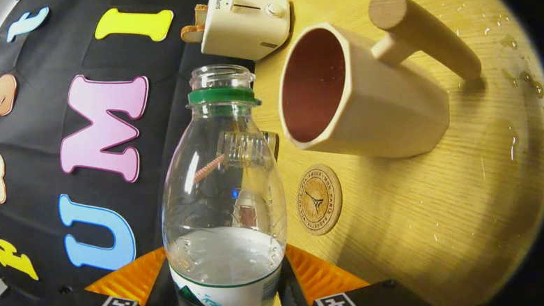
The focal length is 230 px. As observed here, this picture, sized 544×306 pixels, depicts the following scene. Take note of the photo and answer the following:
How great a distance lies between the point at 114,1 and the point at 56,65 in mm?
358

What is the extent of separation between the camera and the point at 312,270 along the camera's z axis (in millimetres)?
103

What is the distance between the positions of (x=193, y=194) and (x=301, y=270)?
73 mm

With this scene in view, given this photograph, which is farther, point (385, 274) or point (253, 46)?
point (253, 46)

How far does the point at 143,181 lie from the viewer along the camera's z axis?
1.899 ft

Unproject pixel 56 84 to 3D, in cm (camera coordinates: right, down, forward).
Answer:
(-70.1, -27.1, 46.8)

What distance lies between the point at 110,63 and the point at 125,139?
0.30 meters

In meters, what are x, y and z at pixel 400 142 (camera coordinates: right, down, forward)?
(0.076, -0.007, 0.120)

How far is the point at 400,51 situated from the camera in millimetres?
79

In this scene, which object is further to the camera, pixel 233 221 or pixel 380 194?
pixel 380 194

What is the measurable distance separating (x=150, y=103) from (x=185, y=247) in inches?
24.43

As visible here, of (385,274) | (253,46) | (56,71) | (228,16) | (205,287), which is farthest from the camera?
(56,71)

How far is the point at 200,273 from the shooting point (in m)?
0.08

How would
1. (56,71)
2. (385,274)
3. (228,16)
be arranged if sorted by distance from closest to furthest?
(385,274)
(228,16)
(56,71)

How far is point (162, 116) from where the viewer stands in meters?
0.59

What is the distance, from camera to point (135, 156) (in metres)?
0.57

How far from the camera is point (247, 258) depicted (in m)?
0.09

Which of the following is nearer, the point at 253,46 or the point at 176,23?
the point at 253,46

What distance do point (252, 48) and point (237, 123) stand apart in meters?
0.37

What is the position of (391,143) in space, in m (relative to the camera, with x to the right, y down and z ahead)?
(0.069, -0.006, 0.119)

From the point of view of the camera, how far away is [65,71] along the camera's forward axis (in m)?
0.48

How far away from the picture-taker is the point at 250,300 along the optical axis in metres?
0.09

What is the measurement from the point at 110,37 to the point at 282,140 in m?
0.70
